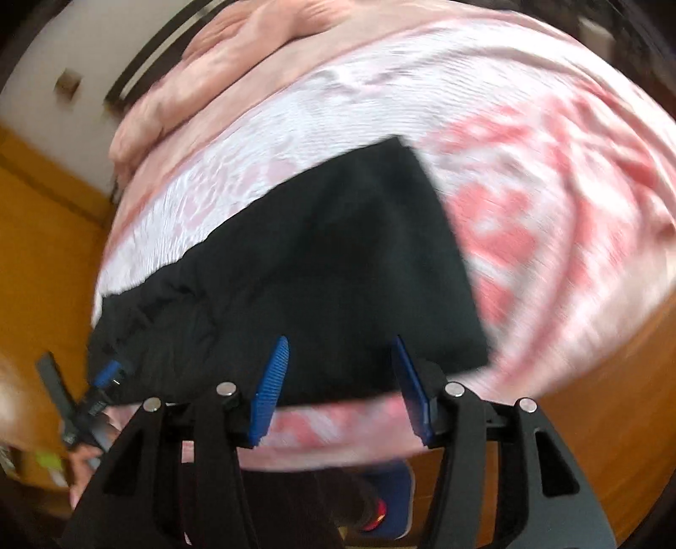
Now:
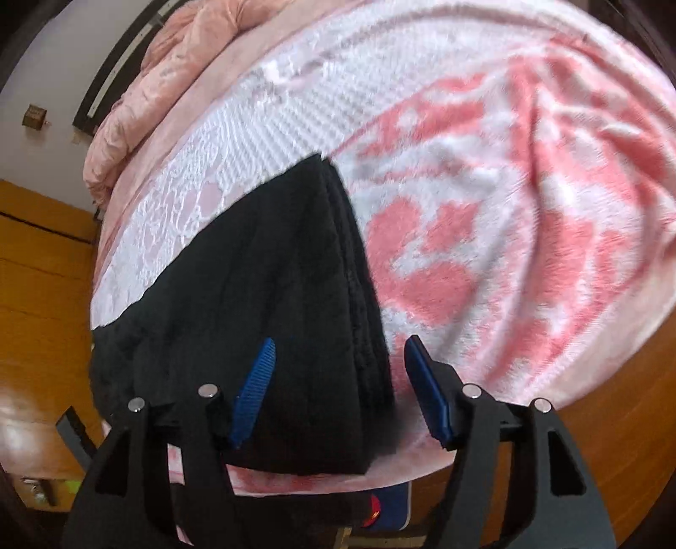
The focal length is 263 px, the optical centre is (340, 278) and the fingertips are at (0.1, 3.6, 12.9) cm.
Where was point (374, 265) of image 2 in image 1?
[458, 226]
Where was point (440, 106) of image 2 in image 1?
[499, 124]
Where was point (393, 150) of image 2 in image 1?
[465, 150]
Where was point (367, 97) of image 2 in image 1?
[440, 108]
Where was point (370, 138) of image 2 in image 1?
[445, 139]
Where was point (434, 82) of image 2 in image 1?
[493, 107]
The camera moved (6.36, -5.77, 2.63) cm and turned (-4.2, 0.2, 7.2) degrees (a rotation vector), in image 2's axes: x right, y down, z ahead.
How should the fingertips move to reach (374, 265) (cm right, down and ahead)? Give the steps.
Match in image 1: (458, 226)
Lens distortion: too large to triangulate
Depth by eye ≈ 15.2 cm
Right of the camera = (x − centre x) × depth / focal length = (374 − 340) × 15.2 / 263 = 2.0 cm
Down from the camera = (y − centre y) × depth / focal length = (265 − 278) × 15.2 / 263 = -0.8 cm
From the fingertips = (right, down, depth) − fingertips = (2.0, -0.8, 15.2) − (0.1, 3.6, 12.9) = (1.9, -4.4, 2.3) cm
Between the fingers? no
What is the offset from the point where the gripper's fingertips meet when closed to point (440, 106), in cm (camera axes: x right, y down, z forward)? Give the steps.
Match in image 1: (499, 124)
Lens distortion: too large to triangulate
Depth by eye ≈ 15.7 cm
Right of the camera ≈ 7.5 cm
Down from the camera ≈ -13.1 cm
From the fingertips = (right, down, depth) − fingertips = (7.5, -13.1, 15.7) − (0.1, 3.6, 12.9) = (7.4, -16.7, 2.8) cm
Between the fingers? no
